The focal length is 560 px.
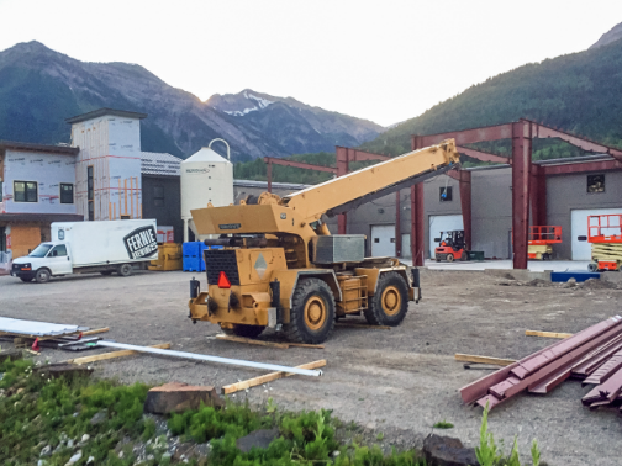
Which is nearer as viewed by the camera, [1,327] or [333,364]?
[333,364]

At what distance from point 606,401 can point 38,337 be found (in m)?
9.31

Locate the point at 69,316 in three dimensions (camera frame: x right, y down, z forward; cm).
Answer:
(-611, 212, 1460)

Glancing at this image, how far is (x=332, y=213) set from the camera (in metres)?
11.2

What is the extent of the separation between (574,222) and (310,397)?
99.0ft

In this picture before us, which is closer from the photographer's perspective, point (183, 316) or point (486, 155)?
point (183, 316)

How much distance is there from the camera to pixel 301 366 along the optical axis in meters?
7.87

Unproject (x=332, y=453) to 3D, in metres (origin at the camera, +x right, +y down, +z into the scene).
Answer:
(0.19, 1.94, 4.96)

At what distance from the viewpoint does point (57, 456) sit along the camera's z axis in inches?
244

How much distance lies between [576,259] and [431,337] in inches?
1006

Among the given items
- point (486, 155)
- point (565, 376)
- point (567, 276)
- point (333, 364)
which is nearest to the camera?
point (565, 376)

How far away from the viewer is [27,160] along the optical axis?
116 feet

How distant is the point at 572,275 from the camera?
20821 millimetres

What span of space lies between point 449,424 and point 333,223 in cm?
3347

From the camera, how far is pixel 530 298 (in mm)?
15802

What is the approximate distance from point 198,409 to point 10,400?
10.6 ft

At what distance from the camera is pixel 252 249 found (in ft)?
31.7

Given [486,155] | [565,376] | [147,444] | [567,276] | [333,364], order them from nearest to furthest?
[147,444]
[565,376]
[333,364]
[567,276]
[486,155]

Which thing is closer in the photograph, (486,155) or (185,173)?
(486,155)

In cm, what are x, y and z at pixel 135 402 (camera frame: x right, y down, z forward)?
(-198, 192, 646)

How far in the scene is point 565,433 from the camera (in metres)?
5.14

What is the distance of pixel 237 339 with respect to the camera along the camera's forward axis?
10.5m

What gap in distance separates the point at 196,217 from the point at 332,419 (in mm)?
6045
